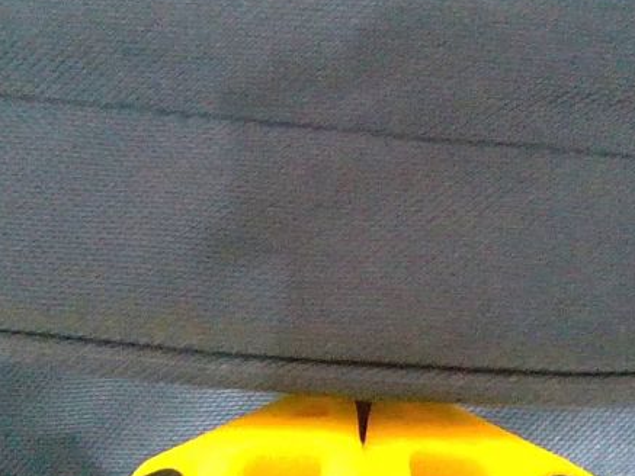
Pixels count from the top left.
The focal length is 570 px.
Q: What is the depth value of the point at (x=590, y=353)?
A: The camera is 7.8 cm from the point at (x=590, y=353).
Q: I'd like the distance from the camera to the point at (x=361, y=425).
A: That's 7.6 cm.
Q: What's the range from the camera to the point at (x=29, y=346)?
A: Depth: 8.2 cm.
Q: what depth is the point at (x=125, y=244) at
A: Looks like 8.4 cm.
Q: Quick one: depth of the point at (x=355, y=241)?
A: It's about 8.3 cm away.
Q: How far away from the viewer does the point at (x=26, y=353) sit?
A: Depth: 8.2 cm.
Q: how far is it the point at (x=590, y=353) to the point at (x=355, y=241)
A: I get 3.7 cm.
